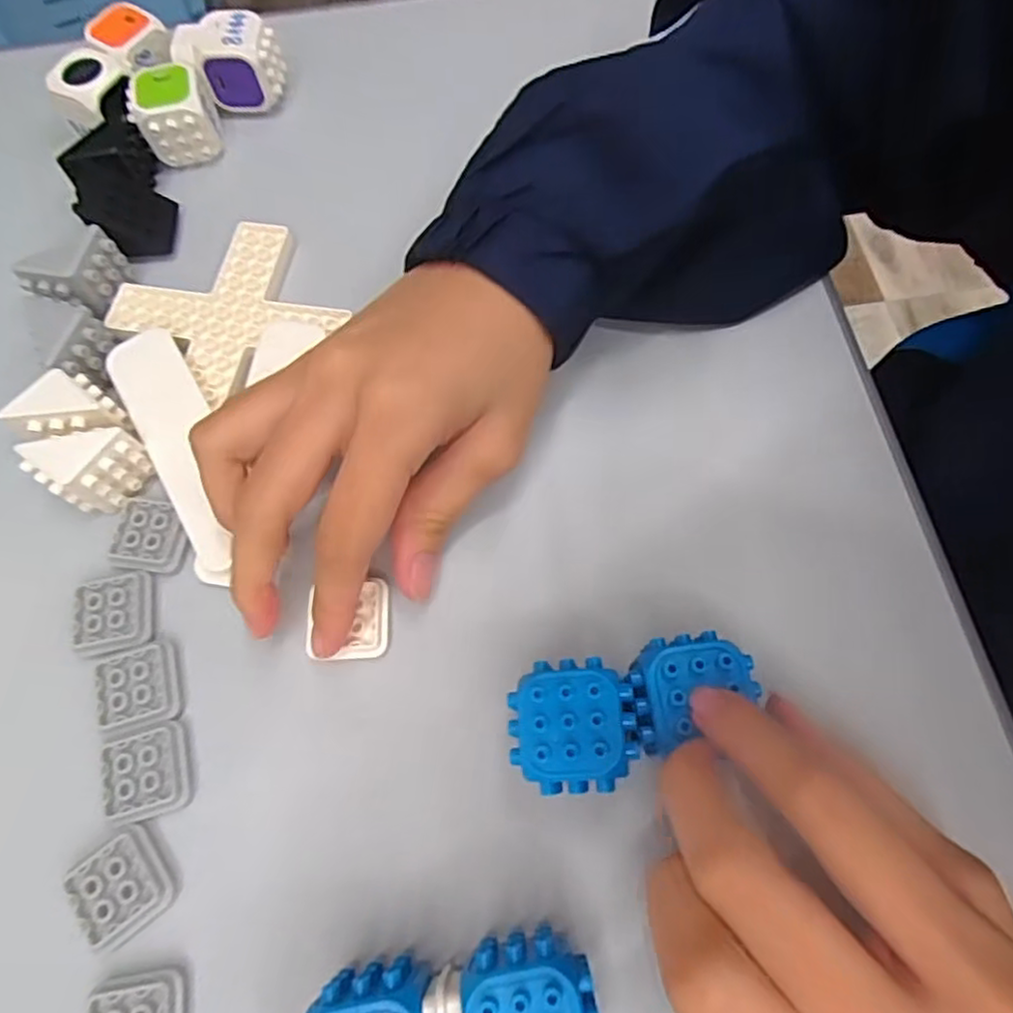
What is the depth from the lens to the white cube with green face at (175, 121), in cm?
31.1
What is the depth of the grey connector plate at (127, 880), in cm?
20.2
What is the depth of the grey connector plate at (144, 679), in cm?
22.5
